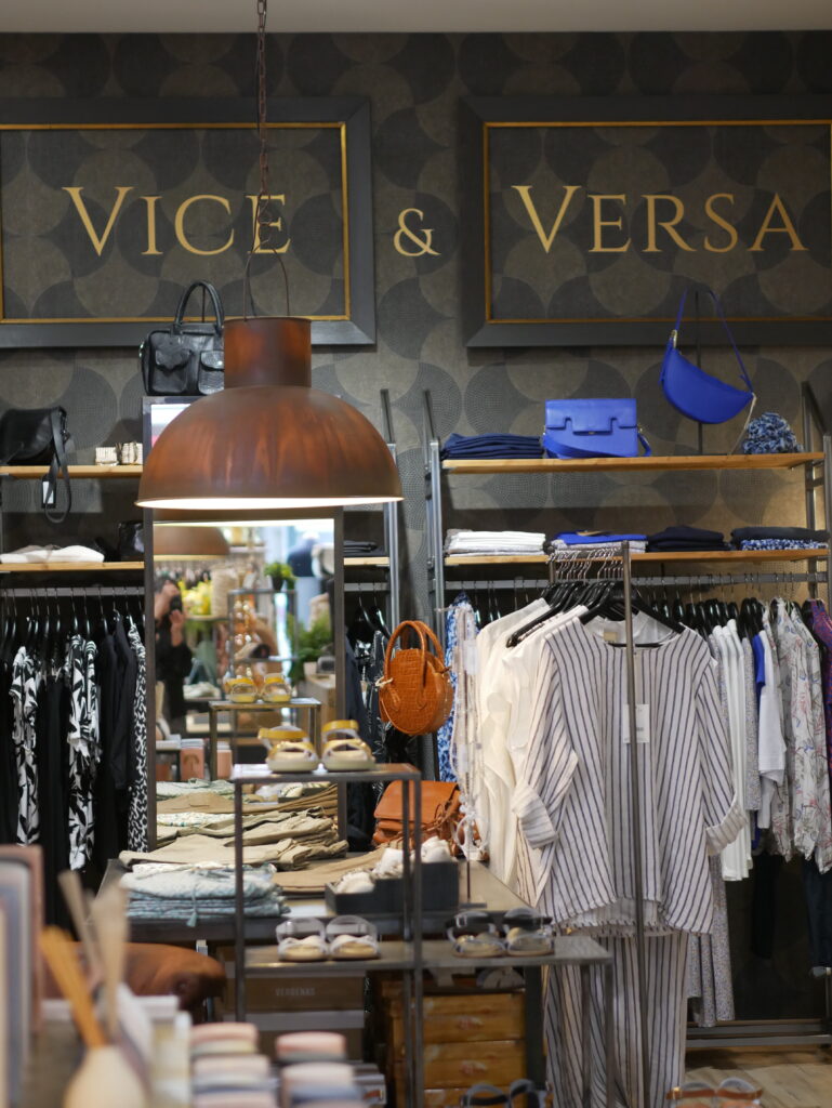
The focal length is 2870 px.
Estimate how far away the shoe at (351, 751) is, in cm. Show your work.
Edge pixels: (321, 759), (374, 759)
True size parallel to the image plane ≈ 11.1 cm
Apparent size = 374 − 321 = 53 px
Distance from the camera = focal length × true size / apparent size = 2870 × 11.1 / 53 = 601.1 cm
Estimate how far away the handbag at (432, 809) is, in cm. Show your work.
Edge pixels: (374, 812), (459, 812)
True size parallel to the image plane ≈ 23.9 cm
Apparent size = 459 − 374 = 85 px
Distance from the camera = focal length × true size / apparent size = 2870 × 23.9 / 85 = 807.0 cm
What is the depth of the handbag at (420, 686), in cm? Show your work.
Edge pixels: (415, 620), (415, 737)
True size parallel to the image plane ≈ 32.0 cm
Apparent size = 737 − 620 = 117 px
Distance from the camera = focal length × true size / apparent size = 2870 × 32.0 / 117 = 785.0 cm
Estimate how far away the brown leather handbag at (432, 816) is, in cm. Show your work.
Edge pixels: (374, 812), (459, 812)
True size parallel to the image plane ≈ 23.9 cm
Apparent size = 459 − 374 = 85 px
Distance from the camera = focal length × true size / apparent size = 2870 × 23.9 / 85 = 807.0 cm
